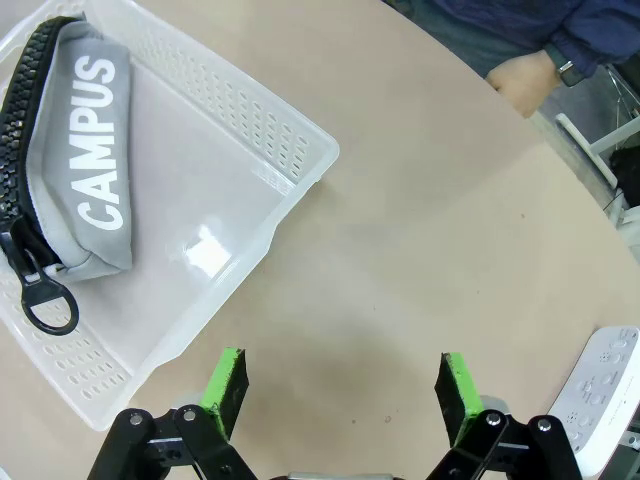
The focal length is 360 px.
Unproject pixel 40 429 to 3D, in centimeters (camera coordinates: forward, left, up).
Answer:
(20.8, 23.3, -15.0)

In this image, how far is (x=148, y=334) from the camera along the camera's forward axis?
0.23m

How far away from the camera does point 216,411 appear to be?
0.11m

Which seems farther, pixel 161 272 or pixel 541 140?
pixel 541 140

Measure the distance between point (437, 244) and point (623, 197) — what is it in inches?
68.59

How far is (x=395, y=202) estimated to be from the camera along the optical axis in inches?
10.87

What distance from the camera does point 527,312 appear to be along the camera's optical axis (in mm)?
277

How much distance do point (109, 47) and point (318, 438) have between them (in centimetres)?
35.7

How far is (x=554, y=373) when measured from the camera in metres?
0.27

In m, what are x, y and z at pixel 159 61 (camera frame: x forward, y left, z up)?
(0.241, 0.128, 0.149)

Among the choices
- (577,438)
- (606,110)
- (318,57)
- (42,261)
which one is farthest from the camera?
(606,110)

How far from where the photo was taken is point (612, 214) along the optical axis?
1.30 metres

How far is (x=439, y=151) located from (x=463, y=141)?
29 mm

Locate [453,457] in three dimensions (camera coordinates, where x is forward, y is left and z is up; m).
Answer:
(0.084, -0.037, -0.058)

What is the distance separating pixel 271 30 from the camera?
289mm

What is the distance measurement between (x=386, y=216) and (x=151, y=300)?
18.6 centimetres

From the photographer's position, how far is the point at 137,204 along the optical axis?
24.7 centimetres

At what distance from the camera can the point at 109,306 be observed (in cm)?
23.3

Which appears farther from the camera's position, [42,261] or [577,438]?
[577,438]

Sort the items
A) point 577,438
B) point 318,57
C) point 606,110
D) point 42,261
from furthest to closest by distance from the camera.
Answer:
point 606,110 → point 318,57 → point 577,438 → point 42,261

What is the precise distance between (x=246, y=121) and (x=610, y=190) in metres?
1.84

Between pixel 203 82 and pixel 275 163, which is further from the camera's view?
pixel 275 163

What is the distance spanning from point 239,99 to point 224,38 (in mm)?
121
